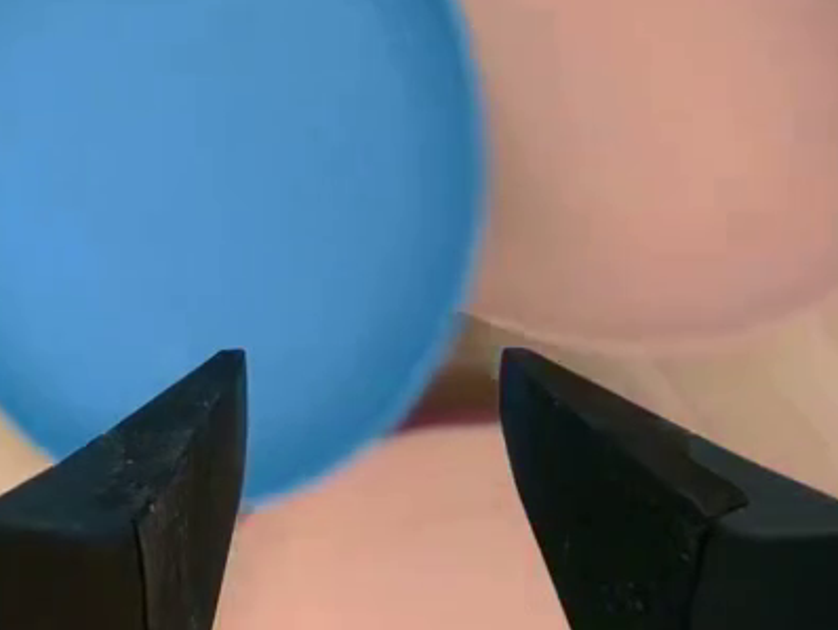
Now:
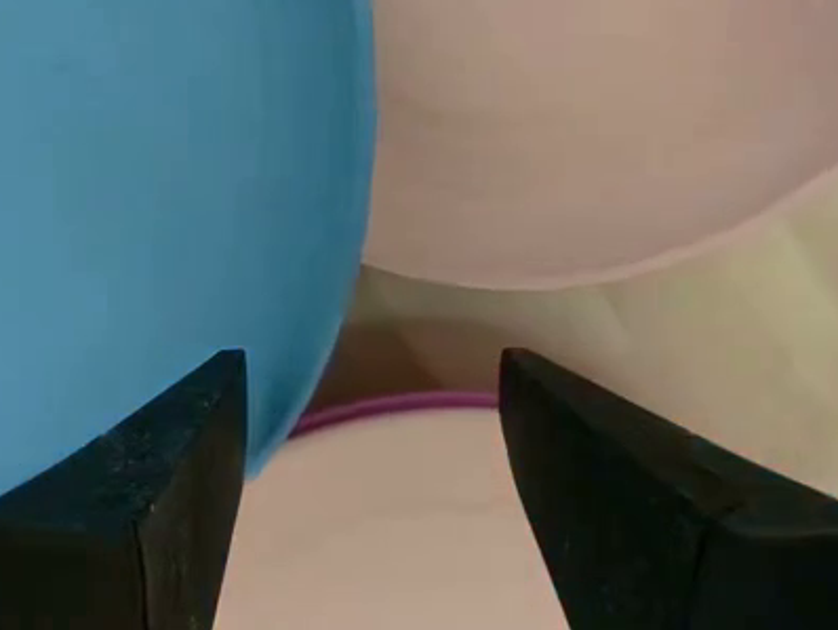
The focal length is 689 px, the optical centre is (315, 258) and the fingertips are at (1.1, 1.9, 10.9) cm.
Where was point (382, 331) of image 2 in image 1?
[480, 373]
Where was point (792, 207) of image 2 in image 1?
[828, 310]
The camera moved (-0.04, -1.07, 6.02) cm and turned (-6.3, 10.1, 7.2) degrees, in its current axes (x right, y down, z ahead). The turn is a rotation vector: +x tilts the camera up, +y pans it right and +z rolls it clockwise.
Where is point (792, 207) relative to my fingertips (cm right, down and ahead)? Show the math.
Match in image 1: (828, 310)
Lens distortion: small
Corrected for the turn = (828, 310) rotated by (6.3, -10.1, -7.2) degrees = (658, 182)
Disparity in x = 658 - 792 = -134 px
Pixels from centre = 658 - 315 = 343 px
Depth = (focal length · move right - pixels from centre · move ahead) / disparity = (689 · (-0.04) - 343 · 6.02) / (-134) = (-27.56 - 2064.86) / (-134) = -2092.42 / (-134) = 15.6 cm
Right of the camera = (x - centre x) · depth / focal length = (792 - 315) · 15.6 / 689 = 10.8 cm
Down from the camera = (y - centre y) · depth / focal length = (207 - 258) · 15.6 / 689 = -1.2 cm
From the fingertips = (right, down, depth) - fingertips = (10.8, -1.2, 15.6) - (1.1, 1.9, 10.9) = (9.7, -3.1, 4.7) cm
Between the fingers? no
